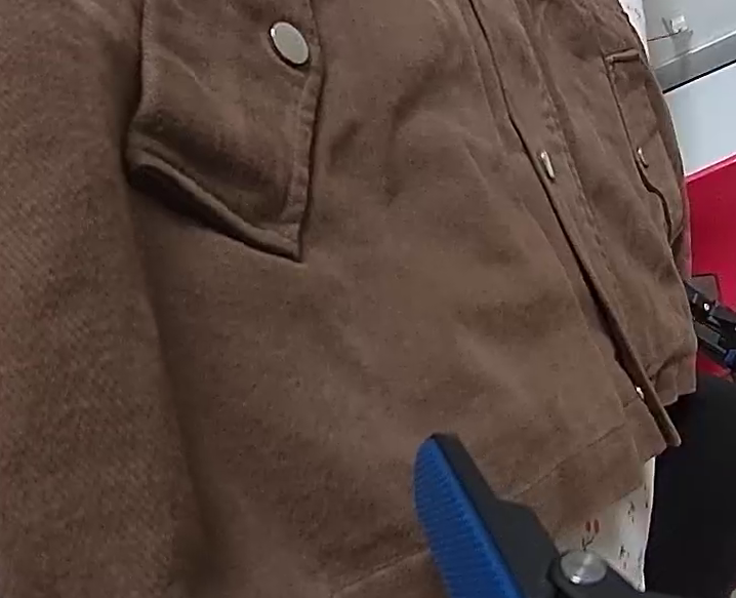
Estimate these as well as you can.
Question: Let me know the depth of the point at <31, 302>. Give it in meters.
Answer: 0.081 meters

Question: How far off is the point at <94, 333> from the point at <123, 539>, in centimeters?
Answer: 3.1 centimeters

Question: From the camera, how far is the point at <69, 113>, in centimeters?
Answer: 9.3 centimeters

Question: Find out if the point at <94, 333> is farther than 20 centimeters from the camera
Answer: no

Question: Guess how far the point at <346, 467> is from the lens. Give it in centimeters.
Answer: 14.1 centimeters

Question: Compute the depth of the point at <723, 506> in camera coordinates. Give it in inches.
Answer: 14.5 inches

